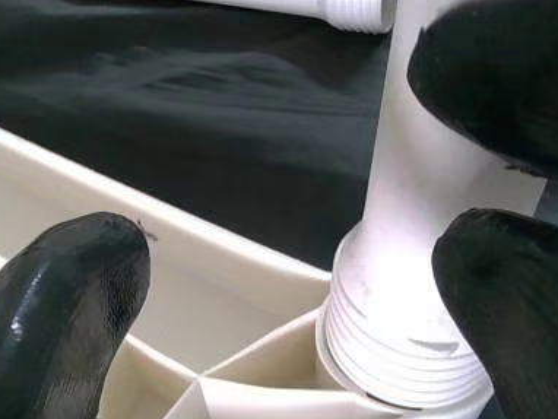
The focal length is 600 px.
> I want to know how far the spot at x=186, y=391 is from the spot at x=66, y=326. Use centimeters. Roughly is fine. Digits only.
12
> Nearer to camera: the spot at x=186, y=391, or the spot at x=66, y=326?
spot at x=66, y=326
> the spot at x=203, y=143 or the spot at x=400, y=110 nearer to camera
spot at x=400, y=110
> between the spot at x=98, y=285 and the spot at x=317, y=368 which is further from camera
spot at x=317, y=368
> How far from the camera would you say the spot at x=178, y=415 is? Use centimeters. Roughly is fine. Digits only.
18
